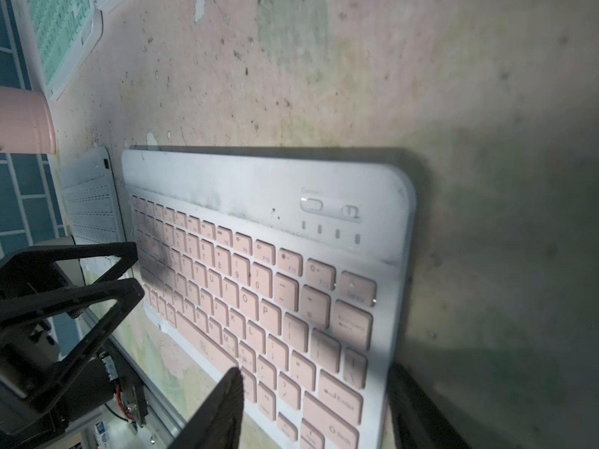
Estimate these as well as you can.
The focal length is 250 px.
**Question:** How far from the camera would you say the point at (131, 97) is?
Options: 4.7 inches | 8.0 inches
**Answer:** 8.0 inches

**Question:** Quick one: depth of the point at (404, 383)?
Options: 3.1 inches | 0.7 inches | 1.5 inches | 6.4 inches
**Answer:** 3.1 inches

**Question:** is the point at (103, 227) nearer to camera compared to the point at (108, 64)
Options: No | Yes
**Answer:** No

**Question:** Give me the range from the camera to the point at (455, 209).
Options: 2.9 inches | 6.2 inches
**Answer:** 2.9 inches

